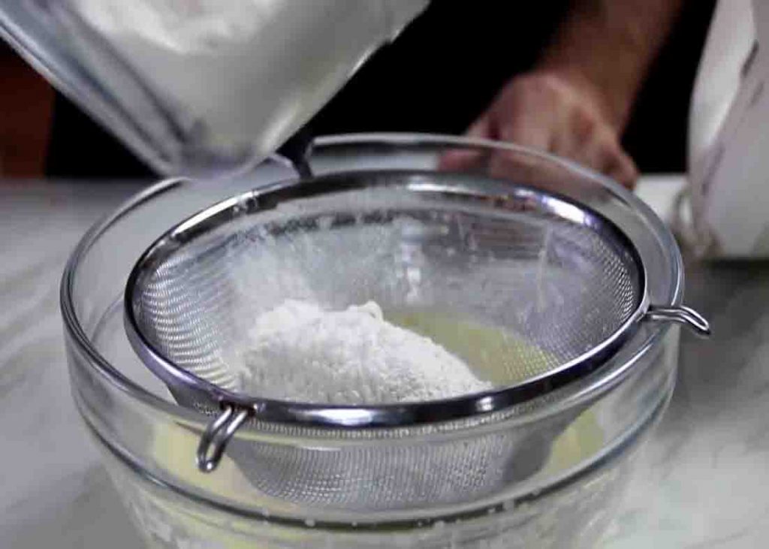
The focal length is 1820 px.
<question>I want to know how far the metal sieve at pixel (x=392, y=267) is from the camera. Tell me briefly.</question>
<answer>The distance between the lens and the metal sieve at pixel (x=392, y=267) is 78.6 cm.</answer>
